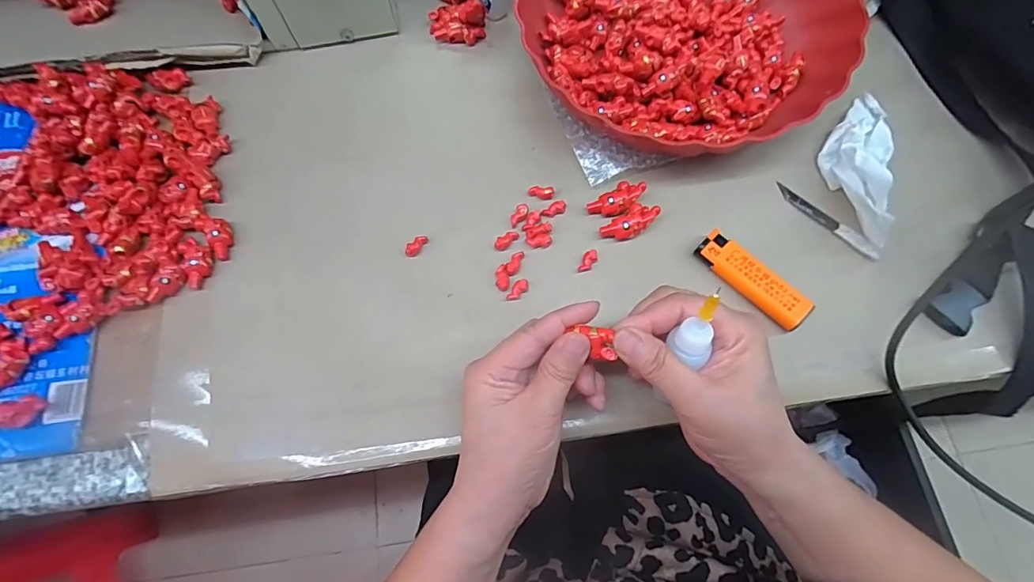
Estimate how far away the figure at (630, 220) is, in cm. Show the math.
Edge pixels: (605, 238), (659, 206)
Physical size ≈ 4.4 cm
Size in the image = √((659 − 605)² + (238 − 206)²) = 63 px
Focal length ≈ 460 px
Depth = focal length × physical size / size in the image = 460 × 4.4 / 63 = 32.1 cm
